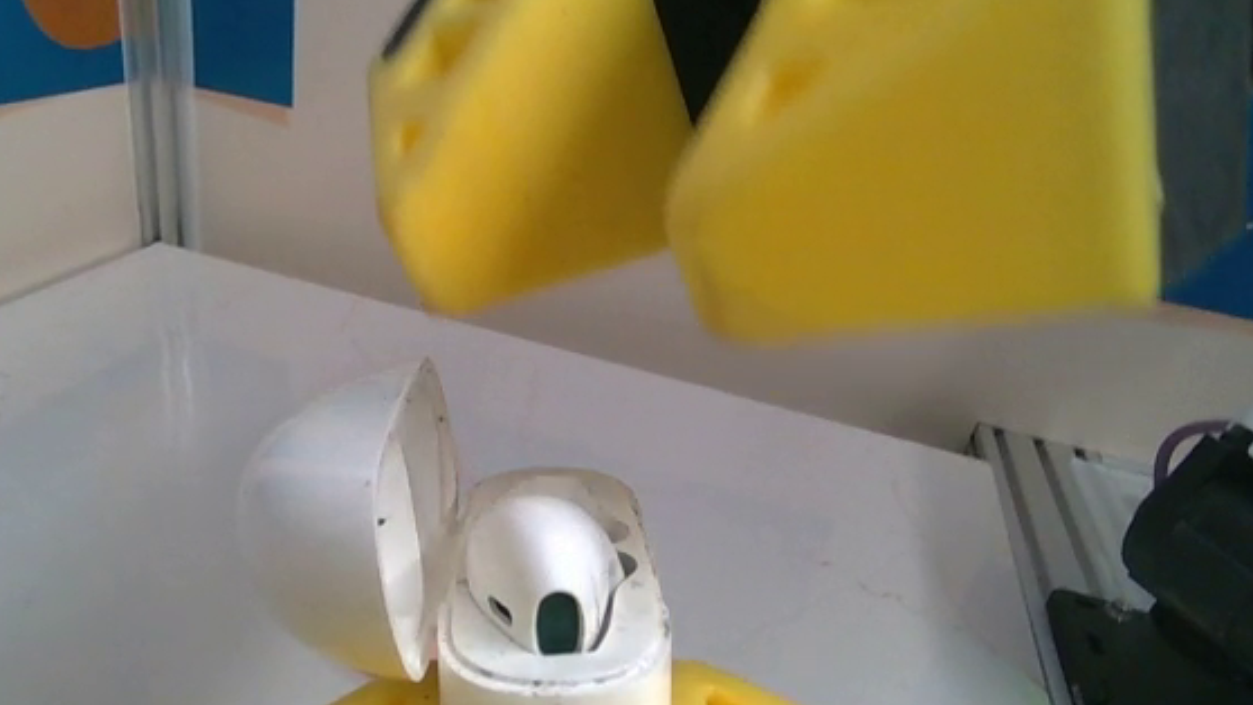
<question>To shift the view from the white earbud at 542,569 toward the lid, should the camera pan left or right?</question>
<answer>Left</answer>
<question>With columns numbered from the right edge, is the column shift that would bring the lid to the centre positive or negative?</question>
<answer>Negative</answer>
